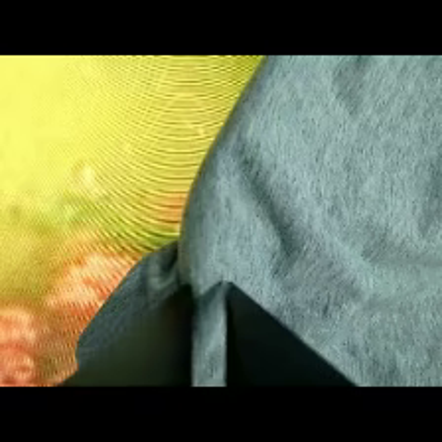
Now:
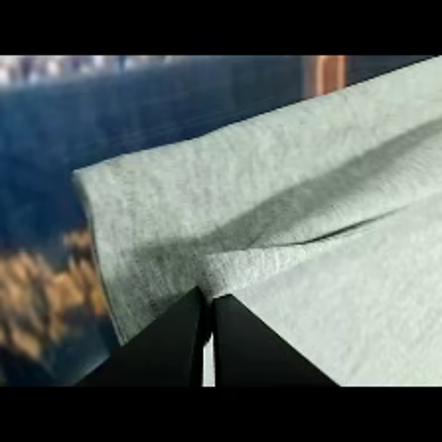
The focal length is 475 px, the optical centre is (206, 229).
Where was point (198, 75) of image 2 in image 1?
out of view
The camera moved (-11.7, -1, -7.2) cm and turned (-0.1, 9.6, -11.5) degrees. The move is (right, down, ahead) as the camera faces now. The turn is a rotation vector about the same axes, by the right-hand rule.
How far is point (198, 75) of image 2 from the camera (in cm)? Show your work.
In image 1: out of view, so can't triangulate
Depth: about 19.1 cm
